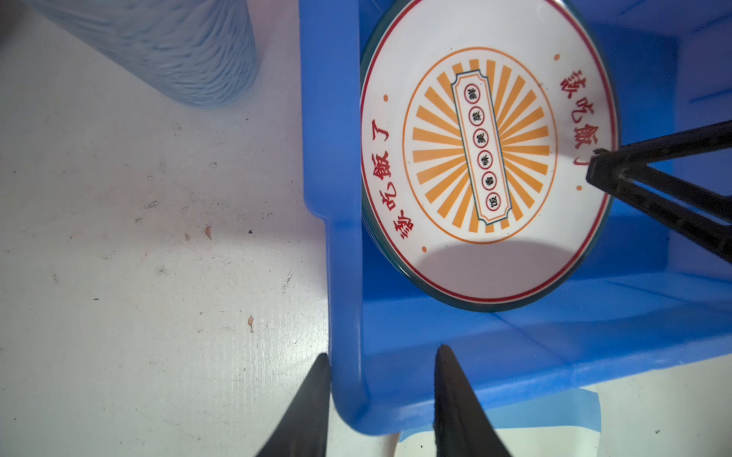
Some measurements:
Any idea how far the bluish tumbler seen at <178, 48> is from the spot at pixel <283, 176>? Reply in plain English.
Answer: That's roughly 8.4 centimeters.
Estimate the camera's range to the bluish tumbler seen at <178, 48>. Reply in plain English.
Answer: I'd estimate 9.8 centimeters.
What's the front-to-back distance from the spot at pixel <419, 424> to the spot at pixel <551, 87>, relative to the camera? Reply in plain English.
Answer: 8.8 centimeters behind.
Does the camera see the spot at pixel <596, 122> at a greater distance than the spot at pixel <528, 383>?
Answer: yes
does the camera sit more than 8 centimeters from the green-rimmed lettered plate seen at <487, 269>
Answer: yes
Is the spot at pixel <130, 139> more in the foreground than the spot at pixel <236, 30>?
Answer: no
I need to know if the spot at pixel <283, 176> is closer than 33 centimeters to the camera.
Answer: yes
